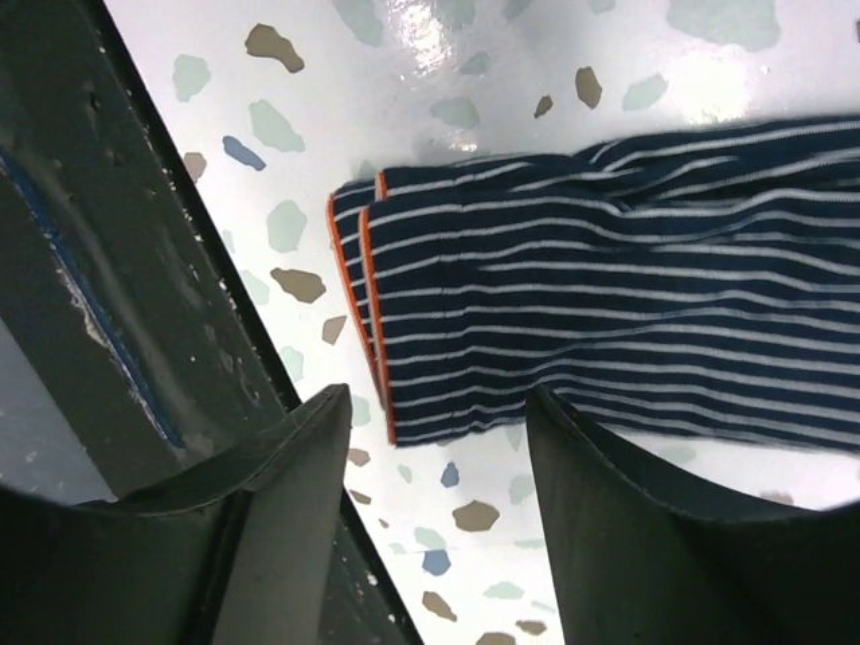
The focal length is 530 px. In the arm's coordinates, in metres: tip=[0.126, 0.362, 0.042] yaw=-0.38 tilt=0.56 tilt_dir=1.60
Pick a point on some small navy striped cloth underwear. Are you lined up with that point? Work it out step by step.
Small navy striped cloth underwear: at (664, 278)
Where the gripper would land: (435, 394)
Error right in the picture ≈ 0.058 m
Error up in the picture ≈ 0.036 m
Picture right, in the arm's axes = (cos(yaw), sin(yaw)) = (cos(-0.38), sin(-0.38)) = (0.929, -0.371)
Picture up, in the arm's axes = (-sin(yaw), cos(yaw)) = (0.371, 0.929)
Move = error right × picture right + error up × picture up = 0.058 × (0.929, -0.371) + 0.036 × (0.371, 0.929) = (0.067, 0.012) m
New position = tip + move = (0.126, 0.362) + (0.067, 0.012) = (0.193, 0.374) m
Length of the move = √(0.067² + 0.012²) = 0.068 m
Lined up (within 0.02 m)? 0.068 ≥ 0.02, so no
